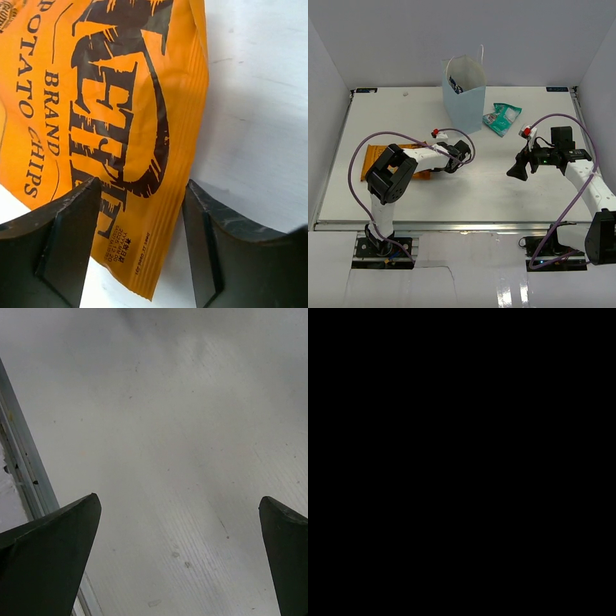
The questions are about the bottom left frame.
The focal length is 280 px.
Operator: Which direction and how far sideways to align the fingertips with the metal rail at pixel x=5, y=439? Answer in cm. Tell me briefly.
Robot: Roughly 23.3 cm left for the metal rail at pixel x=5, y=439.
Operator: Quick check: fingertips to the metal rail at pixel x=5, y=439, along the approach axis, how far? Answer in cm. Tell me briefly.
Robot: 17.4 cm.
